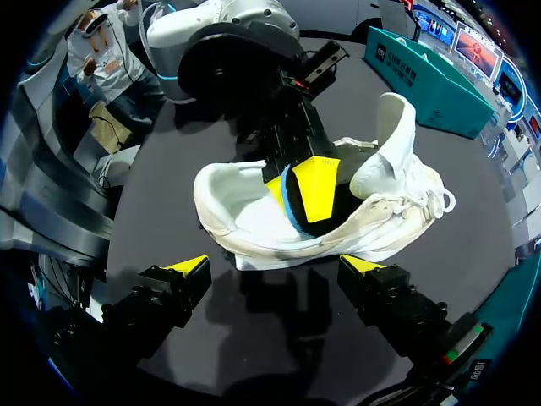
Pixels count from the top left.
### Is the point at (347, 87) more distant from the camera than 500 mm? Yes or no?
No

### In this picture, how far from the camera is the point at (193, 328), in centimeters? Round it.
I'd estimate 16 cm.

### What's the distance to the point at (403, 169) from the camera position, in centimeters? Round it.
9 cm, roughly.

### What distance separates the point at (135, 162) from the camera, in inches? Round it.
About 11 in from the camera.

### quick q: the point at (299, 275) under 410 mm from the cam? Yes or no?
Yes

